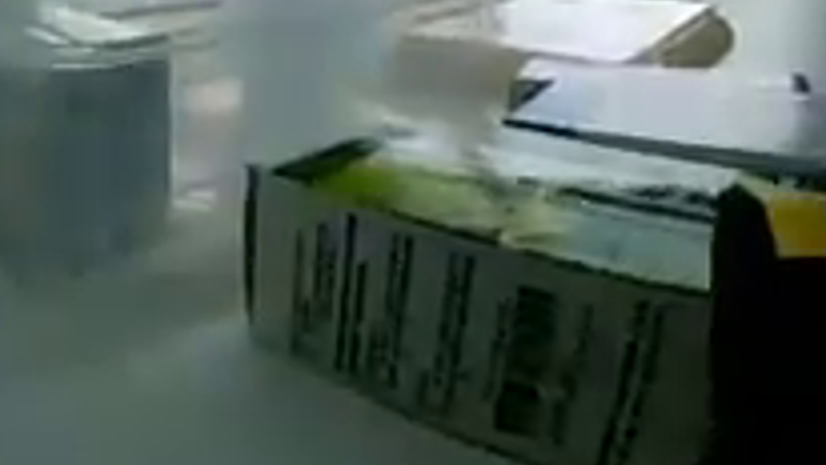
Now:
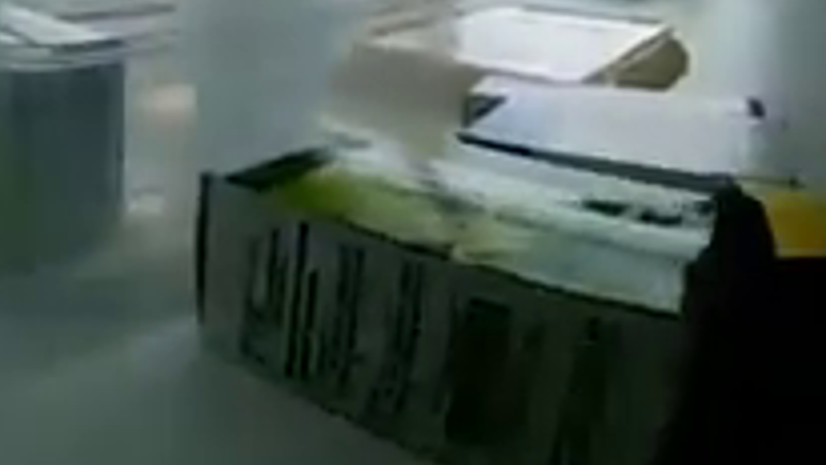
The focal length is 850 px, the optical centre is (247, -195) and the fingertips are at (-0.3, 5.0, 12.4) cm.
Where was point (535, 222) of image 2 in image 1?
[582, 205]
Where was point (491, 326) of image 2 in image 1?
[539, 313]
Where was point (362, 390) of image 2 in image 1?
[412, 381]
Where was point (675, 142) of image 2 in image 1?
[720, 120]
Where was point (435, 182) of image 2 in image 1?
[482, 168]
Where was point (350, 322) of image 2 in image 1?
[398, 313]
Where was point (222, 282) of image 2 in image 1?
[270, 276]
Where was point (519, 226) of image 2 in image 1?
[566, 209]
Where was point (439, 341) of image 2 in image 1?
[487, 330]
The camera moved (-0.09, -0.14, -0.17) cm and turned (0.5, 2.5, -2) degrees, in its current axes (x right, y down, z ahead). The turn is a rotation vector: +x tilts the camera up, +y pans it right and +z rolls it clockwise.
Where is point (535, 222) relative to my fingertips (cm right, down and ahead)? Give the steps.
In image 1: (582, 205)
Lens distortion: too large to triangulate
Estimated depth ≈ 15.8 cm
Right of the camera ≈ 6.1 cm
Down from the camera ≈ 8.9 cm
Offset = (right, down, depth) - fingertips = (6.1, 8.9, 15.8) - (-0.3, 5.0, 12.4) = (6.4, 3.9, 3.4) cm
Would the fingertips close on that exact spot? no
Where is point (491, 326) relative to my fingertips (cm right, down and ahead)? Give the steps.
In image 1: (539, 313)
Lens distortion: too large to triangulate
Estimated depth ≈ 13.5 cm
Right of the camera ≈ 4.6 cm
Down from the camera ≈ 9.9 cm
Offset = (right, down, depth) - fingertips = (4.6, 9.9, 13.5) - (-0.3, 5.0, 12.4) = (4.9, 4.9, 1.1) cm
Would the fingertips close on that exact spot? no
